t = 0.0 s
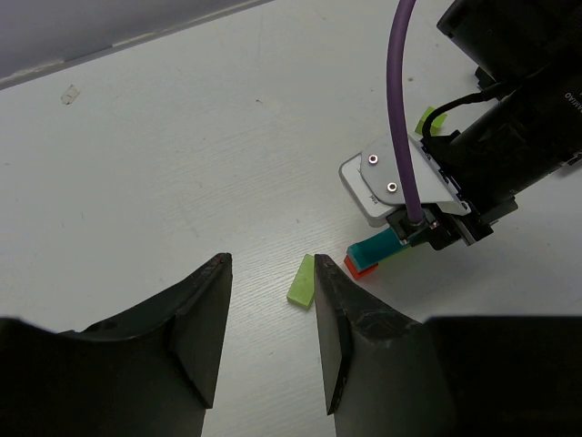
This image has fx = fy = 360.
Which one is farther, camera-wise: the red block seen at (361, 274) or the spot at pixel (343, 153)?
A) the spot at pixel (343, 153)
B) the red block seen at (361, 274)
A)
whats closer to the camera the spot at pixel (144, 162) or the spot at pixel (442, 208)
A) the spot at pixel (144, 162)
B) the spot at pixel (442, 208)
B)
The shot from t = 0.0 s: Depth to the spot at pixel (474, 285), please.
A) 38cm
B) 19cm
A)
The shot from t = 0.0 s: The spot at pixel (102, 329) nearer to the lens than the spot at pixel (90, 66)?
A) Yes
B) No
A)
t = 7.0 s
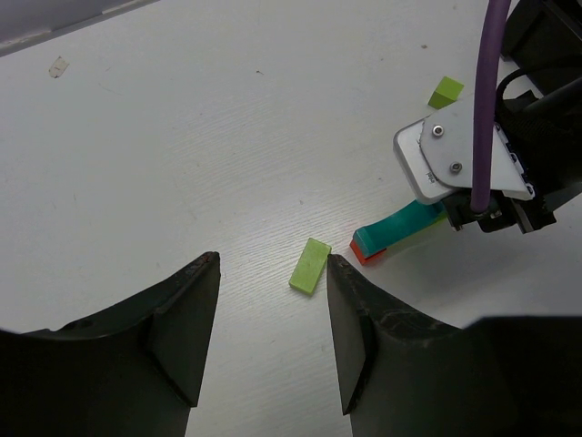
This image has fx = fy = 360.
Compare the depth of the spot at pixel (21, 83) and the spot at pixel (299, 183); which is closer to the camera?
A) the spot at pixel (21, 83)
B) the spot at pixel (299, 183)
B)
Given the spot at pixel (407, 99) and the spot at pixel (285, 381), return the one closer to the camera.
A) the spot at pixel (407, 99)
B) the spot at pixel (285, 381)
B)
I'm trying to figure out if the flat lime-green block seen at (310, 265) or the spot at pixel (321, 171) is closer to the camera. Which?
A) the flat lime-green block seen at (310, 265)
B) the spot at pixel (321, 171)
A)
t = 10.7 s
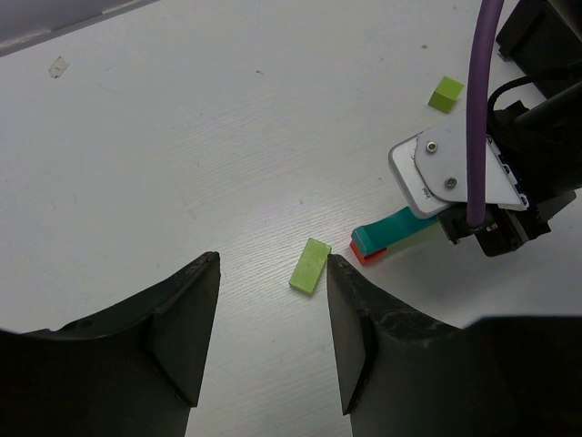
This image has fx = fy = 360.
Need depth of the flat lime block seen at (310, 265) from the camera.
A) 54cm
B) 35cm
B)
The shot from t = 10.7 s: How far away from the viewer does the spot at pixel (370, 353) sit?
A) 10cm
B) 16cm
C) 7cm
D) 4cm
C)
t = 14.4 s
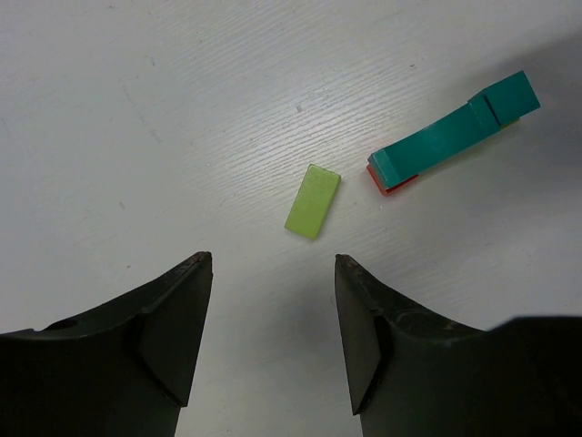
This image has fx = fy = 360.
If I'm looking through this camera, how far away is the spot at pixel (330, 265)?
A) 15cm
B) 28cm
B)
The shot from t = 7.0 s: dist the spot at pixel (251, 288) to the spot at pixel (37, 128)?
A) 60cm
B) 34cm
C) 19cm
B)
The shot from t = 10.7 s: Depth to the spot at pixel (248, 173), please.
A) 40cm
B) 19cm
A)
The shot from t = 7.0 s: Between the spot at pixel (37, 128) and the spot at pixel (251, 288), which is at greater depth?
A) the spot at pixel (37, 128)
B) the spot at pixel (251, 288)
A)
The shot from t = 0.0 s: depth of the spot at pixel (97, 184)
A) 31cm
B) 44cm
B)
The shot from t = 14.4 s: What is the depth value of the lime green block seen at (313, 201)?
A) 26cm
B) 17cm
A)
